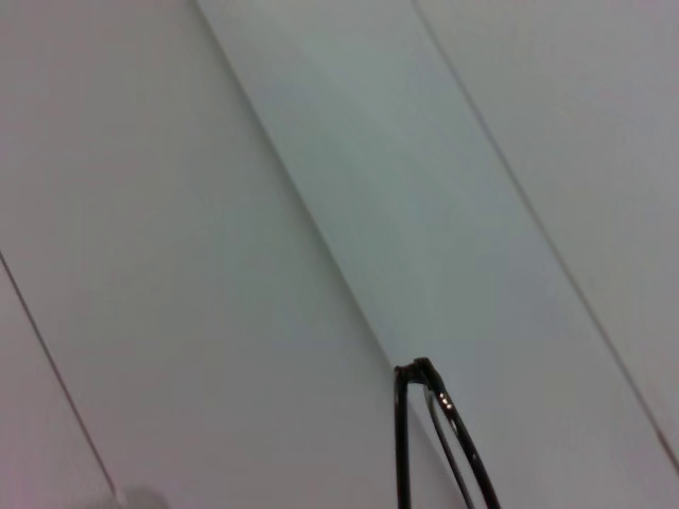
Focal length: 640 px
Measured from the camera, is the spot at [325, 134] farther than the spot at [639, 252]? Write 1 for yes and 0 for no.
1
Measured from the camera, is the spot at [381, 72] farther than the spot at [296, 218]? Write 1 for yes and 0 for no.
0
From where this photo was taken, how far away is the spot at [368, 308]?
73.1 cm
